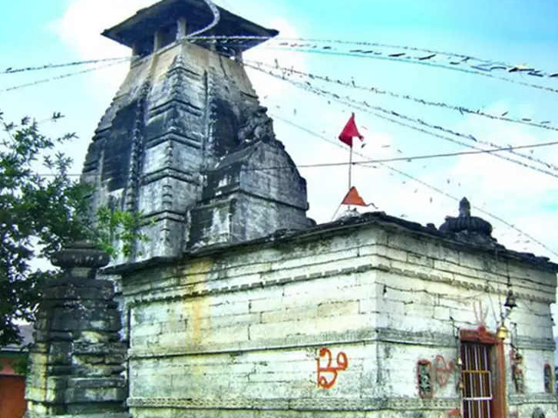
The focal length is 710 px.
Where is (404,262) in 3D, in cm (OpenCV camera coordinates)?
(253, 108, 1428)

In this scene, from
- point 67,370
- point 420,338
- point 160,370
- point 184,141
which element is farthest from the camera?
point 184,141

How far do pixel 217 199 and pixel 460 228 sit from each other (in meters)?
7.30

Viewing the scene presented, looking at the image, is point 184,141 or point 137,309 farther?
point 184,141

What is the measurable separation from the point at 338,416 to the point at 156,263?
636 centimetres

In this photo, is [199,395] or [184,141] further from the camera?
[184,141]

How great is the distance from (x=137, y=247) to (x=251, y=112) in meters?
5.98

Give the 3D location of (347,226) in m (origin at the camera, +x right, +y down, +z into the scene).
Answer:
(1.34, 0.35, 13.94)

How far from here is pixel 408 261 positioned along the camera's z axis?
1437 centimetres

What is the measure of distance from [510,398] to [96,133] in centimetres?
1691

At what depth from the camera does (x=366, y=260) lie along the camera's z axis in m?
13.7

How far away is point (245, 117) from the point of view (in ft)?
81.4

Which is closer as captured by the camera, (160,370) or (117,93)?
(160,370)

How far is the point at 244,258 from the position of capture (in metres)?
16.1

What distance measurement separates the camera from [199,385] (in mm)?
16480

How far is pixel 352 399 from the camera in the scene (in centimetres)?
1345

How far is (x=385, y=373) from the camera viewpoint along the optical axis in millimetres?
13318

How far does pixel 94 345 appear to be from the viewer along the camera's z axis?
12055 mm

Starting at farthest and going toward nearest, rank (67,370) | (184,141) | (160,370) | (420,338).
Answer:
(184,141)
(160,370)
(420,338)
(67,370)

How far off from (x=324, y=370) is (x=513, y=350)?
5.36 meters

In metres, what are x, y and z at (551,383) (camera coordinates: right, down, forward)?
(6.91, 4.42, 17.87)

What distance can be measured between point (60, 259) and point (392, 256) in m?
6.20

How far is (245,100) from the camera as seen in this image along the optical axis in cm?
2581
